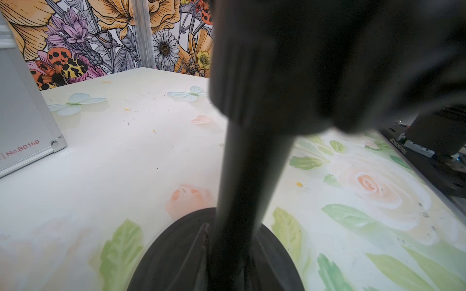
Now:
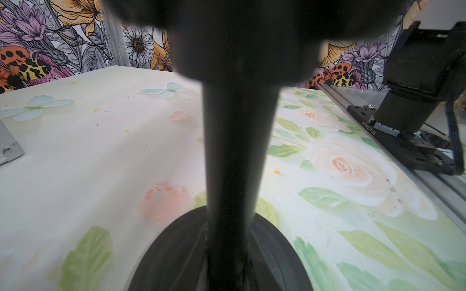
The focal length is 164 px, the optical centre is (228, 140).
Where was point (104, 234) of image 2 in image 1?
[136, 229]
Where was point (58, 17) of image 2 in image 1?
[98, 22]
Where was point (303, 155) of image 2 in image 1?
[327, 169]
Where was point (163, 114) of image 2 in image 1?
[187, 117]
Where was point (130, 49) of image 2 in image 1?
[157, 52]
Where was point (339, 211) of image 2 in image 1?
[365, 232]
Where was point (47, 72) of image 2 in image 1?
[84, 71]
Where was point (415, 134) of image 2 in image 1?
[452, 156]
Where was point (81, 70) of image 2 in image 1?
[112, 71]
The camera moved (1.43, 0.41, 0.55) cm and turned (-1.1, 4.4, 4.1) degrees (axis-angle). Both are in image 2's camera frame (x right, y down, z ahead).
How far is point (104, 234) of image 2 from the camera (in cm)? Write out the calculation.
Same point in image 1: (136, 229)
Lens distortion: small, but non-square pixels can throw off triangulation
Depth ≈ 13.0 cm
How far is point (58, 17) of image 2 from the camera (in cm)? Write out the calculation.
Same point in image 1: (98, 22)
Lens distortion: small, but non-square pixels can throw off triangulation
Depth ≈ 43.7 cm
